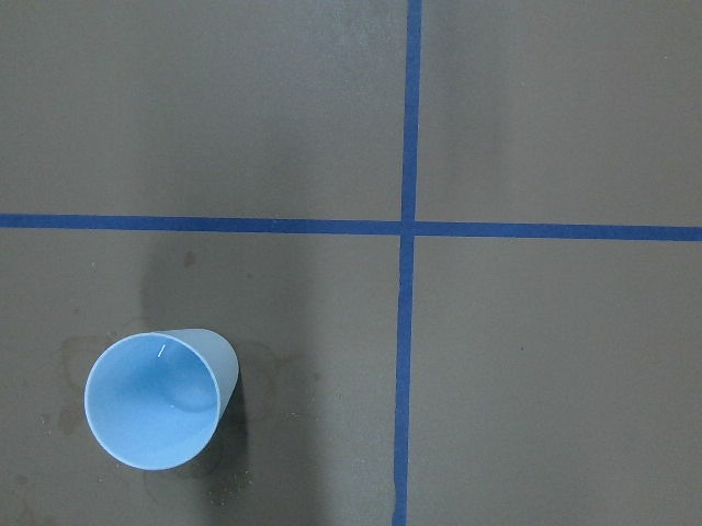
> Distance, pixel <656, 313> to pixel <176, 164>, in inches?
Close to 14 inches.
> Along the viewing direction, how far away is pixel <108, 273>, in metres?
0.36 metres, roughly.
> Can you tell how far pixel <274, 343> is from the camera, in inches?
Pixel <274, 343> sits about 14 inches away.
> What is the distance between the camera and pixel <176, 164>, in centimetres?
Maybe 36 centimetres.
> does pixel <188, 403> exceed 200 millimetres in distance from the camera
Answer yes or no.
Yes
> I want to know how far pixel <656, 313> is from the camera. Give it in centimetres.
I'd say 35 centimetres.
